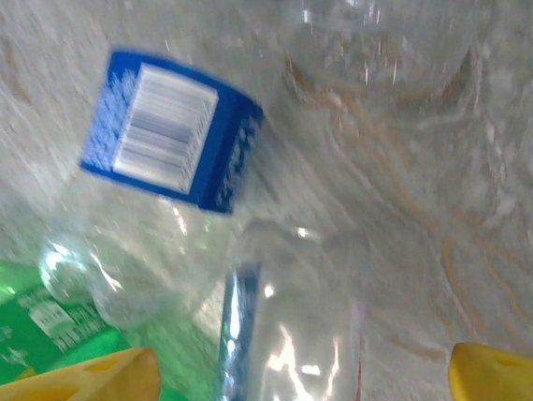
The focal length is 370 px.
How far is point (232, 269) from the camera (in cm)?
16.3
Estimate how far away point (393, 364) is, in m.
0.160
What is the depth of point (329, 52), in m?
0.158
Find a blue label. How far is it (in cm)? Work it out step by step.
Position in the image: (173, 131)
Edge pixels: (154, 192), (192, 68)
Apparent size = sqrt((192 - 154)^2 + (192 - 68)^2) = 130 px
Actual size ≈ 4.0 cm
Depth = focal length * actual size / apparent size = 370 * 4.0 / 130 = 11.4 cm
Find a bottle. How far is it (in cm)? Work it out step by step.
Position in the image: (287, 389)
Edge pixels: (222, 333), (360, 349)
Apparent size = sqrt((360 - 222)^2 + (349 - 333)^2) = 139 px
Actual size ≈ 6.2 cm
Depth = focal length * actual size / apparent size = 370 * 6.2 / 139 = 16.5 cm
